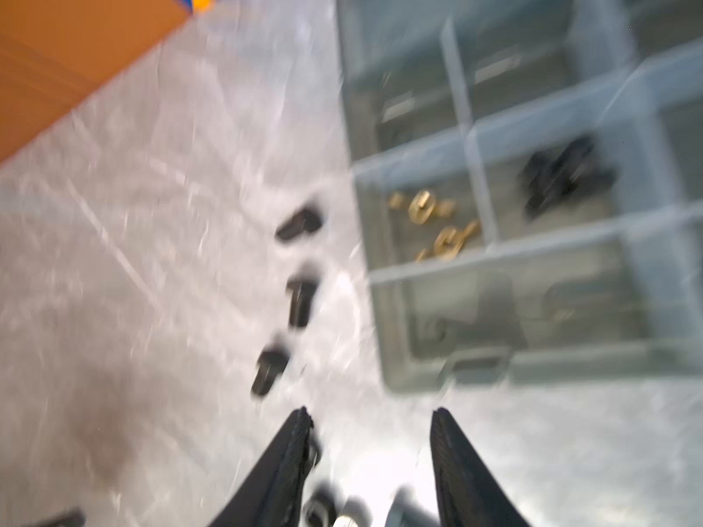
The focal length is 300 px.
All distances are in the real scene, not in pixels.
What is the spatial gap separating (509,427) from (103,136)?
0.58 m

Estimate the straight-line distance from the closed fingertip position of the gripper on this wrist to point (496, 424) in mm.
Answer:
142

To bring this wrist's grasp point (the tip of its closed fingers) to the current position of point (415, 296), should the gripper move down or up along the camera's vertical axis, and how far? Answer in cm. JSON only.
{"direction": "up", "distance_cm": 2.6}

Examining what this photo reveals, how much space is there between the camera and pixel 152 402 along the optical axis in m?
0.35

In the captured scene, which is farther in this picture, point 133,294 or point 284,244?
point 133,294

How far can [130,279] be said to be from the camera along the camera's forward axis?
380mm

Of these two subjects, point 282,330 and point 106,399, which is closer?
point 282,330

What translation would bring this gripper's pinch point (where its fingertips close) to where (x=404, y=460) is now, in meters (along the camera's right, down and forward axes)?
(0.034, 0.086, 0.122)

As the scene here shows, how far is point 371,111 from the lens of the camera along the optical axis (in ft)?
0.77

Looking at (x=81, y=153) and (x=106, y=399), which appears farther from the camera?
(x=81, y=153)

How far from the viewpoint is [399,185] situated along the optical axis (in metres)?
0.22

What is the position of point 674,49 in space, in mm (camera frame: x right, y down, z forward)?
(192, -118, 160)

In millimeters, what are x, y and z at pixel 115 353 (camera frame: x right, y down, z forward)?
(-286, 102, 383)

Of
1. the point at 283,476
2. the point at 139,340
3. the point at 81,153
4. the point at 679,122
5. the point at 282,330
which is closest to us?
the point at 283,476

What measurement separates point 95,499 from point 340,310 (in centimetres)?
39.9

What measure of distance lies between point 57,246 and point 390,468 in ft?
1.81

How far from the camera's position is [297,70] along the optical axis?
286 millimetres

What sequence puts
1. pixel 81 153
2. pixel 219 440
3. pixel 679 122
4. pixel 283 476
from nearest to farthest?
pixel 283 476 < pixel 679 122 < pixel 219 440 < pixel 81 153

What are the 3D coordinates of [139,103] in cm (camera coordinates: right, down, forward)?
(-27.6, -19.7, 40.1)

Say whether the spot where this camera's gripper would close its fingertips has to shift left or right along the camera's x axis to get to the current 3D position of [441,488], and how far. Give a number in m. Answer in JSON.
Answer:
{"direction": "right", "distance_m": 0.020}

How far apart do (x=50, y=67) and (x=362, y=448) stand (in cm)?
58.0

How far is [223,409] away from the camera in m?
0.30

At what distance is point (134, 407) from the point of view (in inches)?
14.17

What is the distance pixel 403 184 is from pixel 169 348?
30.2 centimetres

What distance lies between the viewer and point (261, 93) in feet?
1.00

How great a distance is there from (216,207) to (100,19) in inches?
10.31

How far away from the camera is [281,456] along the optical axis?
74 millimetres
